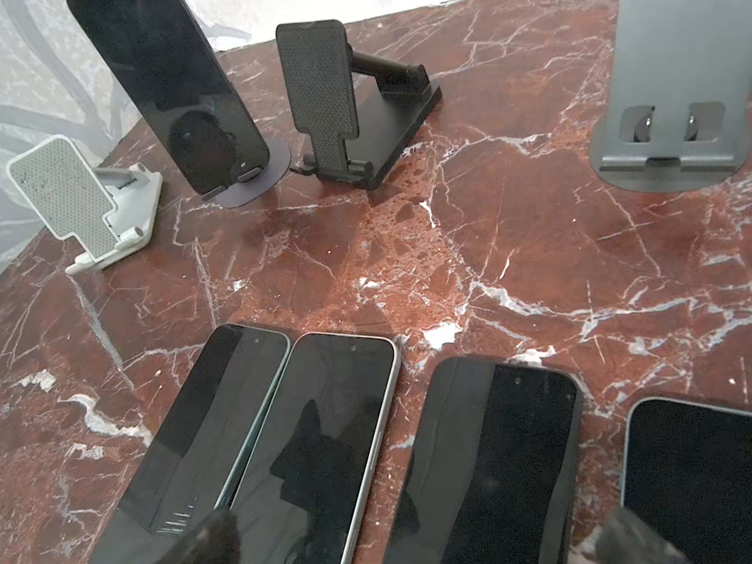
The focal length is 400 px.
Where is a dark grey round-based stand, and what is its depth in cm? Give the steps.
Location: (245, 192)
Edge pixels: (227, 208), (287, 145)
Span in the image = √((287 − 227)² + (208 − 145)²) = 87 px
Actual span ≈ 8.0 cm
Distance from the camera = focal length × actual span ÷ span in the image = 400 × 8.0 ÷ 87 = 36.8 cm
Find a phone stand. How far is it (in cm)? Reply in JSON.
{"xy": [352, 159], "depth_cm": 30.2}
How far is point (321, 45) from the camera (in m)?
0.26
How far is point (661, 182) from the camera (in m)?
0.23
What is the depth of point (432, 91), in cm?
34.0
